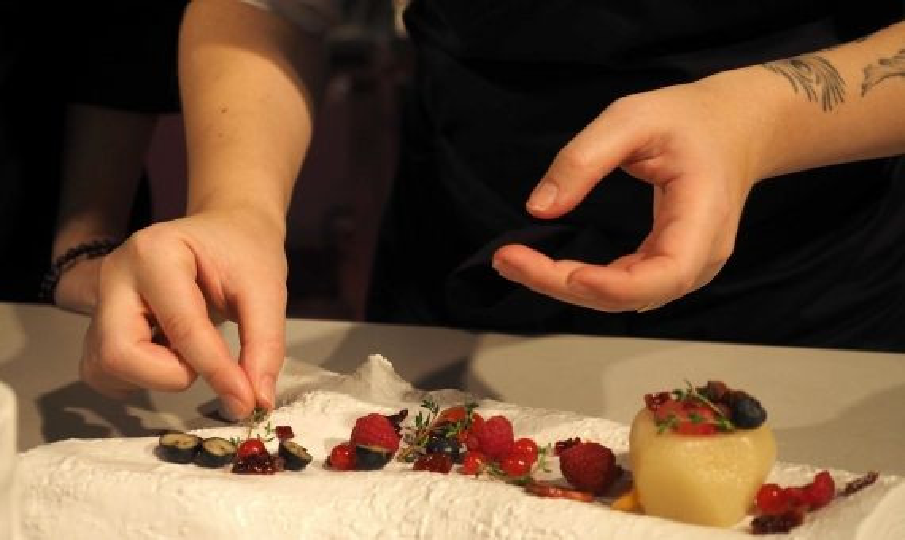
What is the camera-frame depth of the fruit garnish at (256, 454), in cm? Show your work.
Opposite edges: (232, 466), (281, 466)
Actual size parallel to the image plane ~ 1.9 cm
Apparent size = 281 - 232 = 49 px
Focal length ~ 2040 px
Depth = focal length * actual size / apparent size = 2040 * 1.9 / 49 = 79.1 cm
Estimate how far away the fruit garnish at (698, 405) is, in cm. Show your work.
Opposite edges: (651, 415), (760, 402)
Actual size parallel to the image plane ~ 4.0 cm
Apparent size = sqrt((760 - 651)**2 + (415 - 402)**2) = 110 px
Depth = focal length * actual size / apparent size = 2040 * 4.0 / 110 = 74.2 cm
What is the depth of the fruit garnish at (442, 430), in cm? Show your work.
Opposite edges: (400, 426), (471, 426)
Actual size parallel to the image plane ~ 2.8 cm
Apparent size = 471 - 400 = 71 px
Depth = focal length * actual size / apparent size = 2040 * 2.8 / 71 = 80.5 cm
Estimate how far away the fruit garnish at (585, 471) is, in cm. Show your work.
Opposite edges: (559, 467), (619, 467)
Actual size parallel to the image plane ~ 2.2 cm
Apparent size = 619 - 559 = 60 px
Depth = focal length * actual size / apparent size = 2040 * 2.2 / 60 = 74.8 cm
